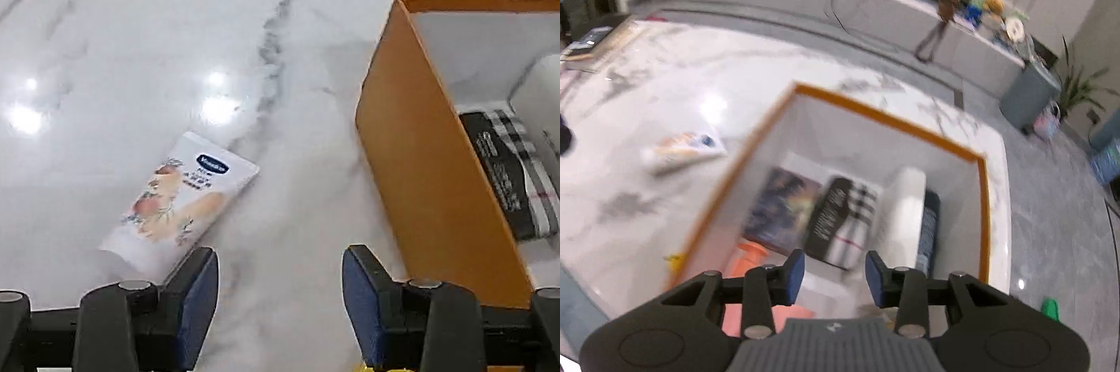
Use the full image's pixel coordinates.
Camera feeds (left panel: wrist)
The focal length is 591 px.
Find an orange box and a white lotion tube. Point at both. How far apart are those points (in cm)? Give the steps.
Orange box: pixel (429, 163), depth ≈ 31.5 cm
White lotion tube: pixel (181, 202), depth ≈ 34.5 cm
Gap across the image ≈ 14.3 cm
Depth gap = 34.5 − 31.5 = 3.0 cm
Distance = √(gap across the image² + depth gap²) = √(14.3² + 3.0²) = 14.6 cm
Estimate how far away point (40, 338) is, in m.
0.090
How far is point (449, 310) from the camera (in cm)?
9.3
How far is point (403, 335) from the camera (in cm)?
10.2
